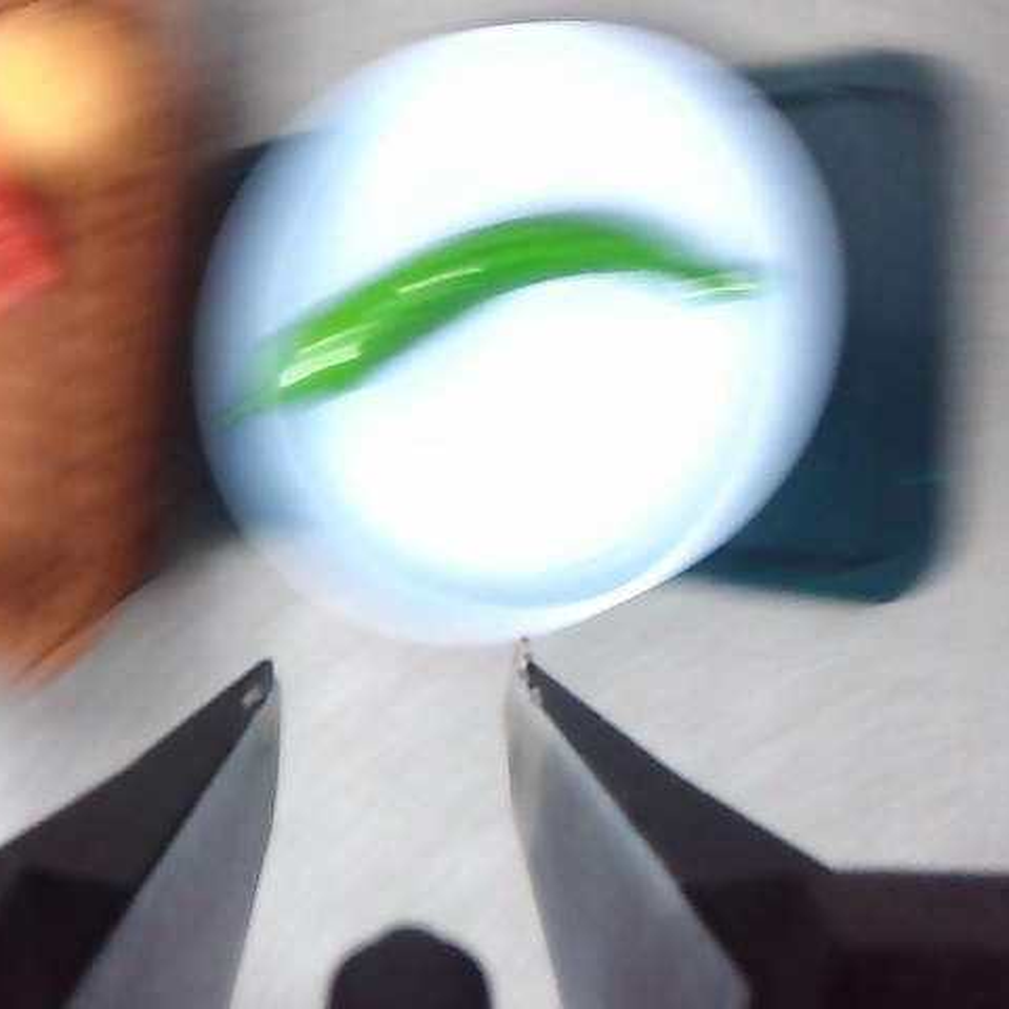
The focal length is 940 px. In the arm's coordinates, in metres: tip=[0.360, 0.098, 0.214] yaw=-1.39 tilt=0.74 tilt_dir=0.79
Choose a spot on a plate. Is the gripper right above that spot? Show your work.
Plate: pixel (549, 507)
Where the gripper would land: (690, 724)
Gap right in the image ≈ -0.038 m
Gap up in the image ≈ 0.069 m
Image right, in the arm's axes = (cos(yaw), sin(yaw)) = (cos(-1.39), sin(-1.39)) = (0.180, -0.984)
Image up, in the arm's axes = (-sin(yaw), cos(yaw)) = (0.984, 0.180)
Move = gap right × image right + gap up × image up = -0.038 × (0.180, -0.984) + 0.069 × (0.984, 0.180) = (0.061, 0.050) m
New position = tip + move = (0.360, 0.098) + (0.061, 0.050) = (0.421, 0.148) m
Distance to move = √(0.061² + 0.050²) = 0.079 m
Lined up (within 0.02 m)? 0.079 ≥ 0.02, so no
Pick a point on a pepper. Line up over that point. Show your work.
Pepper: pixel (461, 295)
Where the gripper would land: (690, 724)
Gap right in the image ≈ -0.058 m
Gap up in the image ≈ 0.137 m
Image right, in the arm's axes = (cos(yaw), sin(yaw)) = (cos(-1.39), sin(-1.39)) = (0.180, -0.984)
Image up, in the arm's axes = (-sin(yaw), cos(yaw)) = (0.984, 0.180)
Move = gap right × image right + gap up × image up = -0.058 × (0.180, -0.984) + 0.137 × (0.984, 0.180) = (0.124, 0.082) m
New position = tip + move = (0.360, 0.098) + (0.124, 0.082) = (0.484, 0.180) m
Distance to move = √(0.124² + 0.082²) = 0.149 m
Lined up already (within 0.02 m)? 0.149 ≥ 0.02, so no
